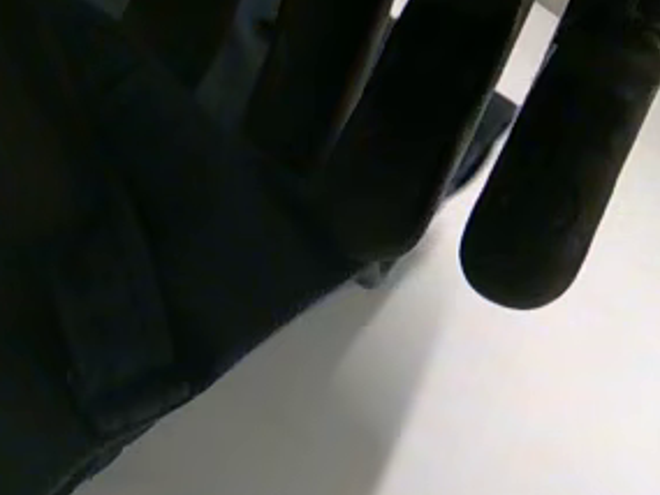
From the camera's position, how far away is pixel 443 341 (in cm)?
29.9

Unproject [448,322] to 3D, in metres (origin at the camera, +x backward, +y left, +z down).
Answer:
(-0.307, -0.038, 0.025)

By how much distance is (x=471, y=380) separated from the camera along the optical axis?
29.2 cm

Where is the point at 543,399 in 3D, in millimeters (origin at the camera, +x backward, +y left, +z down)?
(-300, -68, 49)

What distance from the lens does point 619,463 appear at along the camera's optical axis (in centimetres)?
30.1

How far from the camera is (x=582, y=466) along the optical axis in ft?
0.952

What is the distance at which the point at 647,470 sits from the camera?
30.6 cm

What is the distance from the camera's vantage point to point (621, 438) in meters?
0.310

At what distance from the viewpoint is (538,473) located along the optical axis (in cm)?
27.6

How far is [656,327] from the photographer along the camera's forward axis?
371mm

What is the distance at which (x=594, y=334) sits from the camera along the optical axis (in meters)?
0.342
